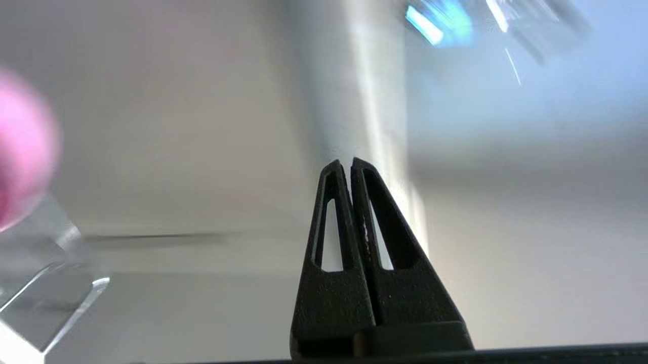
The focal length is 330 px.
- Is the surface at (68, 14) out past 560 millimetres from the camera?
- No.
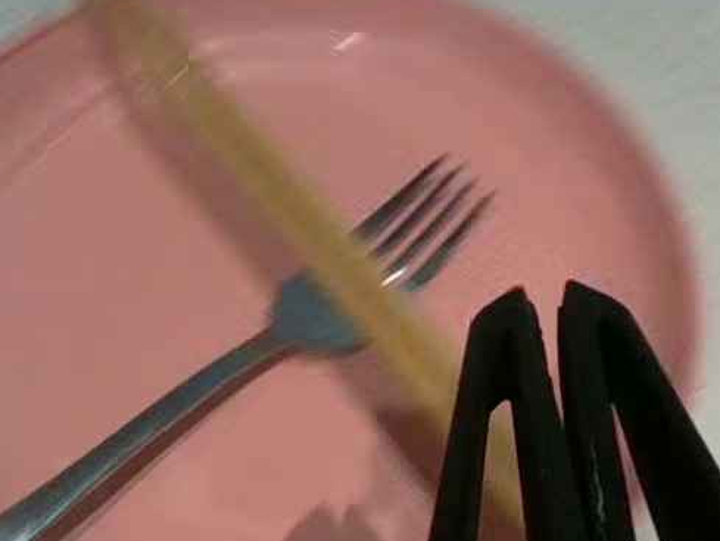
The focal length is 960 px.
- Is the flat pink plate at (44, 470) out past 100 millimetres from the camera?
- Yes.
